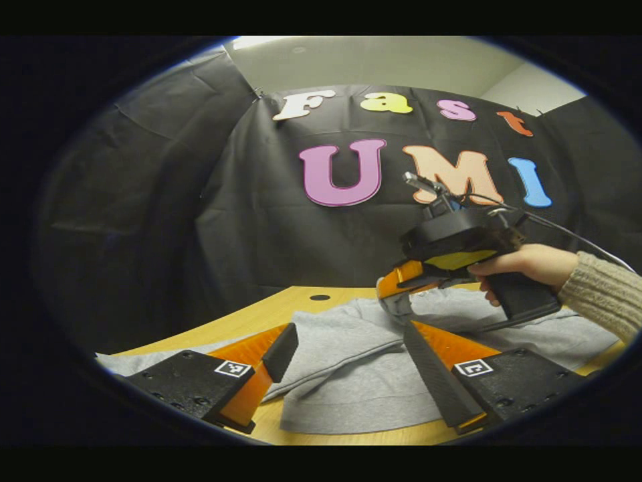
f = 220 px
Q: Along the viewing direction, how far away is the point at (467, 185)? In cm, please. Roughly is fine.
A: 58 centimetres.
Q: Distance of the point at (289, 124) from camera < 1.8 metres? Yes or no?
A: Yes.
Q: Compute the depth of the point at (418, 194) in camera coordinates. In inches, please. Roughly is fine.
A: 24 inches.
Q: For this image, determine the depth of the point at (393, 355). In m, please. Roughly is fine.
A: 0.19 metres.
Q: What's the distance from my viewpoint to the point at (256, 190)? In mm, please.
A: 734 millimetres.
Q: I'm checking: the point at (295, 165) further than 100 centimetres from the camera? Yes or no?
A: No.
